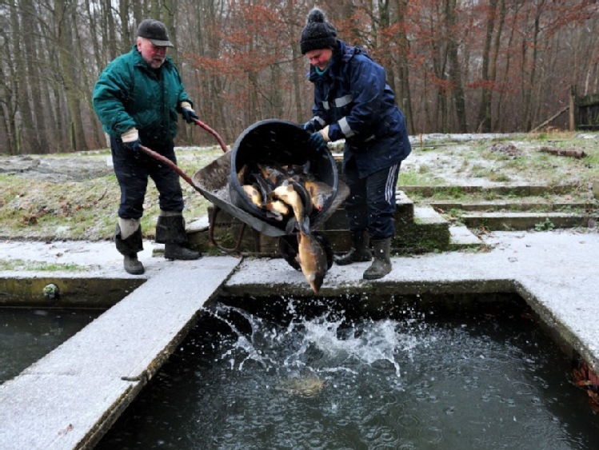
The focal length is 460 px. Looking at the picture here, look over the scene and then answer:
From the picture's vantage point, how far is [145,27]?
3.39 metres

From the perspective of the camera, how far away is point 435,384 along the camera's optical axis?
8.68ft

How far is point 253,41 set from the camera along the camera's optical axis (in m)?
16.0

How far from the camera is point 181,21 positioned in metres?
20.2

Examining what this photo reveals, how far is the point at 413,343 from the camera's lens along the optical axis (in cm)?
310

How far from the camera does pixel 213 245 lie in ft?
12.9

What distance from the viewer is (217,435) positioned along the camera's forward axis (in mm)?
2318

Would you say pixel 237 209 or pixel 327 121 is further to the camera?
pixel 327 121

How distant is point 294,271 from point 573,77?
71.2 feet

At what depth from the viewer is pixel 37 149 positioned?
17641 millimetres

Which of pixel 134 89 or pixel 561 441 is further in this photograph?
pixel 134 89

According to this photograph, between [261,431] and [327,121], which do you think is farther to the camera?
[327,121]

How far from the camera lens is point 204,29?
18750 millimetres

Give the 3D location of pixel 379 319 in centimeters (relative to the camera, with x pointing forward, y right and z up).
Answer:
(344, 60, -71)

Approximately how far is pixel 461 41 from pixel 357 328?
49.6ft

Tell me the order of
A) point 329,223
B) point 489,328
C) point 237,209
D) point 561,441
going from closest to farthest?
point 561,441 < point 237,209 < point 489,328 < point 329,223

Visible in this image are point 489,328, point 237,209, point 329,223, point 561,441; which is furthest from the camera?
point 329,223

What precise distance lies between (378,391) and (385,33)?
12.5m

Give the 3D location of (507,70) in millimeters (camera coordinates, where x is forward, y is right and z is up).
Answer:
(17688, 8017, 5951)

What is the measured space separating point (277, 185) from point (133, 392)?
1.54 m

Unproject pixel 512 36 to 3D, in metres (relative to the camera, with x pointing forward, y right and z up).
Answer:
(17.12, 7.94, 7.05)

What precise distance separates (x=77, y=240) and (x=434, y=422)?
4386 mm

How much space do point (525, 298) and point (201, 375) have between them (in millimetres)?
2167
